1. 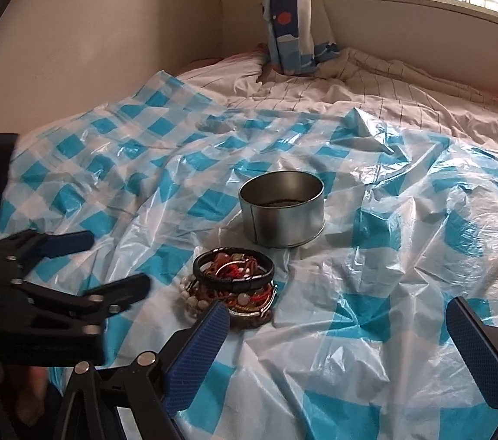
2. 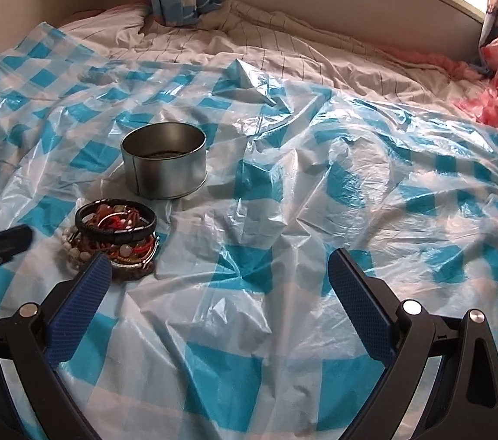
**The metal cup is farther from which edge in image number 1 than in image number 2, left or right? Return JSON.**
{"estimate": "left"}

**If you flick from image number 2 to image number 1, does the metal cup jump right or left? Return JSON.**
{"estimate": "right"}

